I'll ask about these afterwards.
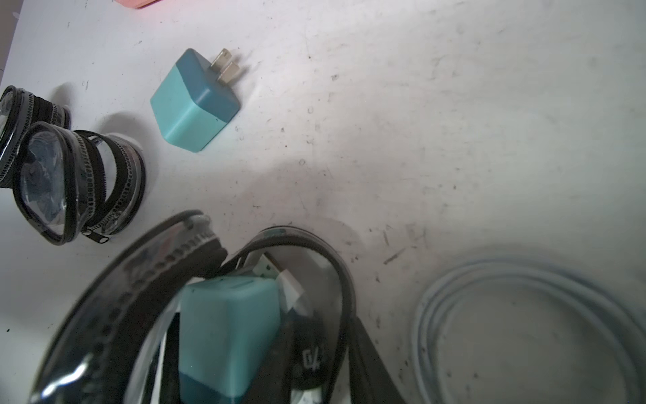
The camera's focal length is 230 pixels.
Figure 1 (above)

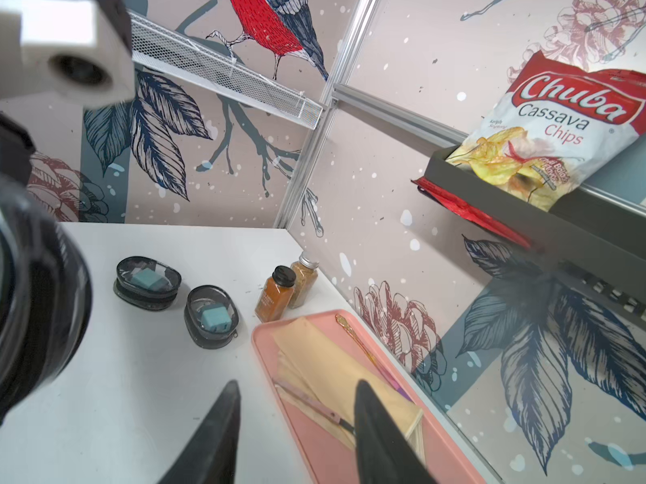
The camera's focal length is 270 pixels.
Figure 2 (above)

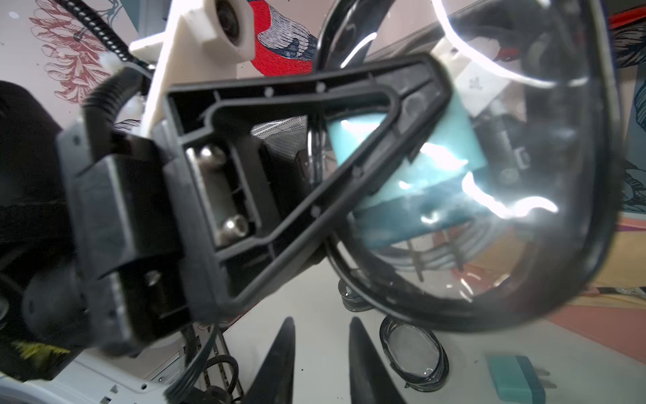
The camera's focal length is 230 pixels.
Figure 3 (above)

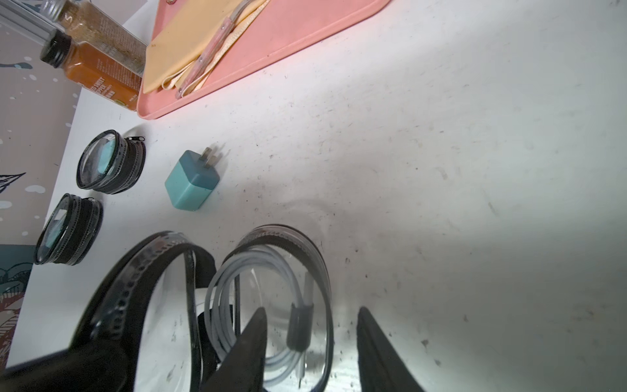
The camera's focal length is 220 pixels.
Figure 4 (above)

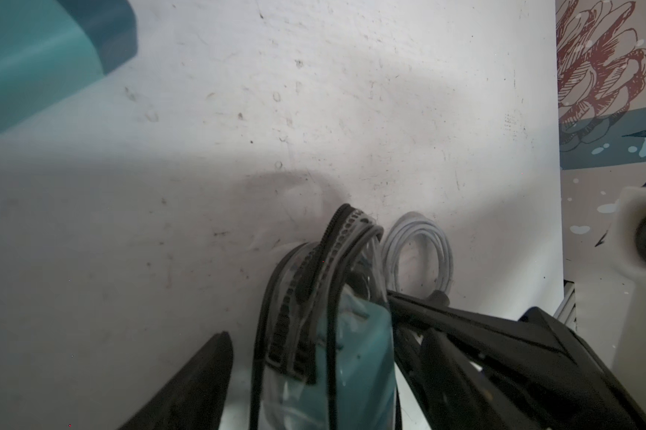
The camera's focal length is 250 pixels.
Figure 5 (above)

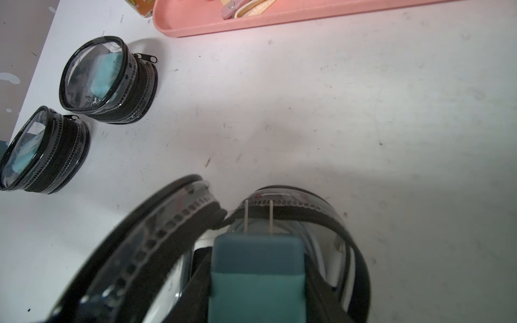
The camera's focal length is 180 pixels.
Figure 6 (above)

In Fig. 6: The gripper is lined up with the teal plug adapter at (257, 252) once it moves 0 cm to the left and 2 cm up.
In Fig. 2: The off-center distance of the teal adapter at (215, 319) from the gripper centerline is 14 cm to the left.
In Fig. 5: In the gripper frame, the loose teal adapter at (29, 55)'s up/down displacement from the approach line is 9 cm up.
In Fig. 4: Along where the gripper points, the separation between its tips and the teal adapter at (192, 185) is 13 cm.
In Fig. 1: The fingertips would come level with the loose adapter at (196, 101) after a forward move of 8 cm.
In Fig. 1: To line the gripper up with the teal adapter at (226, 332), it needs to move 3 cm to the left.
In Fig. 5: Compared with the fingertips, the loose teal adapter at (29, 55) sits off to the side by 6 cm to the left.
